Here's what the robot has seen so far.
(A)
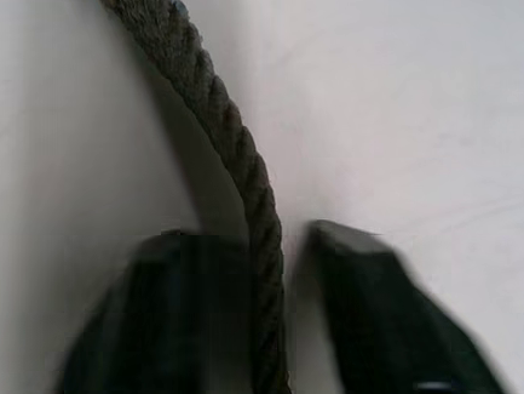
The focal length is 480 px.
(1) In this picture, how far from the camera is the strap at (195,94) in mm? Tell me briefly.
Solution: That's 92 millimetres.
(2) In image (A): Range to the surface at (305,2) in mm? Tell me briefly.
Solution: Maybe 109 millimetres.
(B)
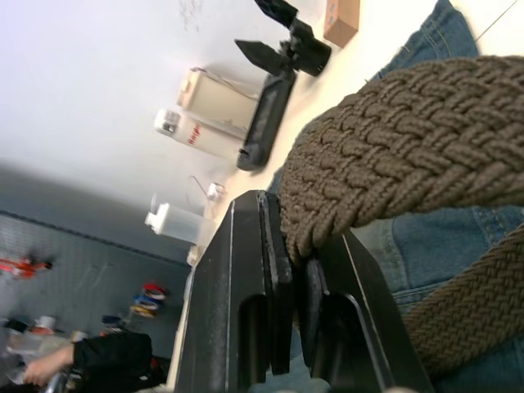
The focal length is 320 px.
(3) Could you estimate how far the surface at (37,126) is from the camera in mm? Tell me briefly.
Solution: Roughly 845 millimetres from the viewpoint.
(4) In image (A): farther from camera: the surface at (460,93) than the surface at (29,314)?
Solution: Yep
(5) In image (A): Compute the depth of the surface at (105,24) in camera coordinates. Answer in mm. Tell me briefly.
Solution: Roughly 100 millimetres.
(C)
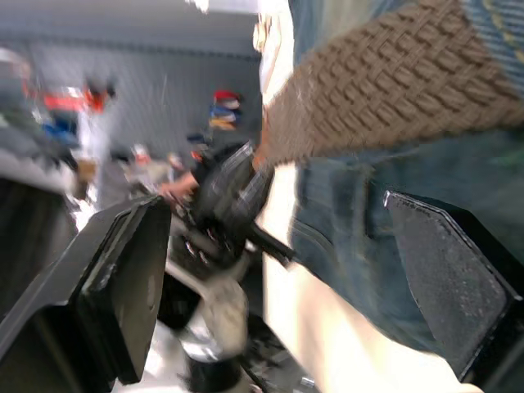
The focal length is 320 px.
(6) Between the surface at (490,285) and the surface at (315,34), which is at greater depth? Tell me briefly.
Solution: The surface at (315,34) is the more distant one.
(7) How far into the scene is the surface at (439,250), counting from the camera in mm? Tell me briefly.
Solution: About 76 millimetres.
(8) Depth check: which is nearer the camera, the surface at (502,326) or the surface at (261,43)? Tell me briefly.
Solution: The surface at (502,326) is closer to the camera.
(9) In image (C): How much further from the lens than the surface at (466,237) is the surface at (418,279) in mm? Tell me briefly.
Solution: It's 22 millimetres deeper.
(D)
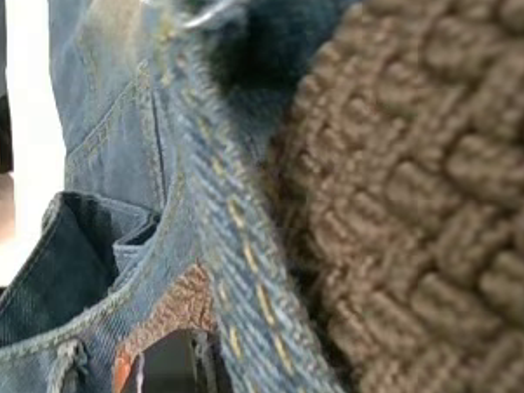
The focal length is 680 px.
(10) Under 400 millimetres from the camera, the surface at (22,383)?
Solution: Yep
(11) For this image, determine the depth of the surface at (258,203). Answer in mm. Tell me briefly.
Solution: It's 63 millimetres away.
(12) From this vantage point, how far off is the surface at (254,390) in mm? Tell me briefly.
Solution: I'd say 60 millimetres.
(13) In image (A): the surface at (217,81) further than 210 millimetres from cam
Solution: Nope
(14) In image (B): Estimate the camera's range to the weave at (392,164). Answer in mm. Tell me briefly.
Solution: It's 58 millimetres away.
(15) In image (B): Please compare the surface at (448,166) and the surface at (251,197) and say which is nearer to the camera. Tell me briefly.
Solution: The surface at (448,166), I think.
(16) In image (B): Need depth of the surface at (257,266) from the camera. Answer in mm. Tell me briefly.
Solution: 60 millimetres, roughly.
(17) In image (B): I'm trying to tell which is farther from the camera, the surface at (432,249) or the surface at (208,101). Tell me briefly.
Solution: Looks like the surface at (208,101).
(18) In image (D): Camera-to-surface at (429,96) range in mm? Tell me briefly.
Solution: Maybe 60 millimetres.
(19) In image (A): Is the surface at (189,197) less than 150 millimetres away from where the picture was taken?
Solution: Yep
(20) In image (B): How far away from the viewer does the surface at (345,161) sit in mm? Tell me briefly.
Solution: The surface at (345,161) sits about 62 millimetres away.
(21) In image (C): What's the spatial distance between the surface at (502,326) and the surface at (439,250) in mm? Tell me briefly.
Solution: Best guess: 21 millimetres.
